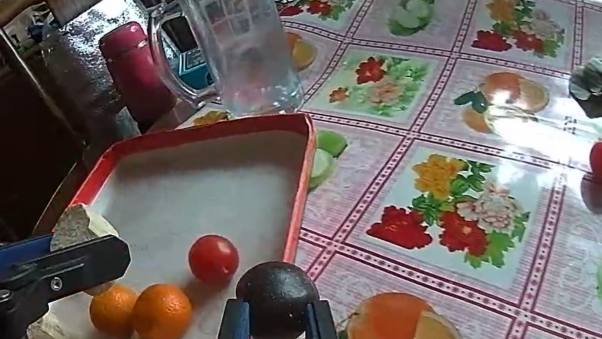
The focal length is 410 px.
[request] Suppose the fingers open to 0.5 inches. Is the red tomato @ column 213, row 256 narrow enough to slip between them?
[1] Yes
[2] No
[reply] [2]
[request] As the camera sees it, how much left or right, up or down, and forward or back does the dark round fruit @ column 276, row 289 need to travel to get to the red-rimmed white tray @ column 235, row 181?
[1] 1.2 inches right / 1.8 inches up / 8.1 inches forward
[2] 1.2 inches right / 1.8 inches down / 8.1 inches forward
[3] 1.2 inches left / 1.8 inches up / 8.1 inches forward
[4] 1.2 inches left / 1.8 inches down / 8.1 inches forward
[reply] [3]
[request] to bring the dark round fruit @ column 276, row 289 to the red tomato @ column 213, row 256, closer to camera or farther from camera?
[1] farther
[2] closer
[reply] [1]
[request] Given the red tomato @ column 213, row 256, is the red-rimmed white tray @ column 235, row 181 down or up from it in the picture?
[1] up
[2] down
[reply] [1]
